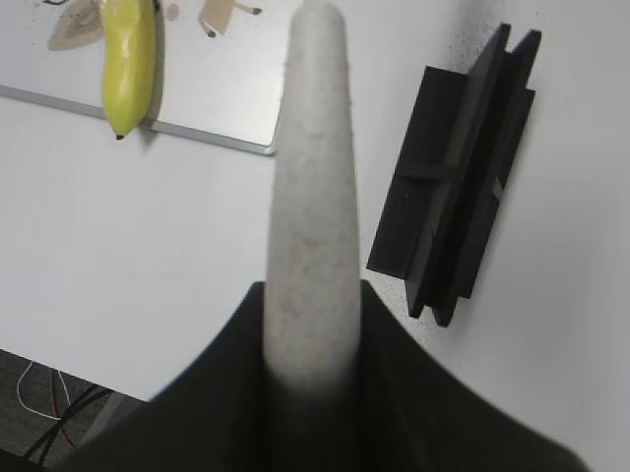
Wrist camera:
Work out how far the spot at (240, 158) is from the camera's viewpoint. 38.1 centimetres
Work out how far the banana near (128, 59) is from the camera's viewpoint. 35.2 centimetres
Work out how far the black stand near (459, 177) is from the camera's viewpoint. 23.2 centimetres
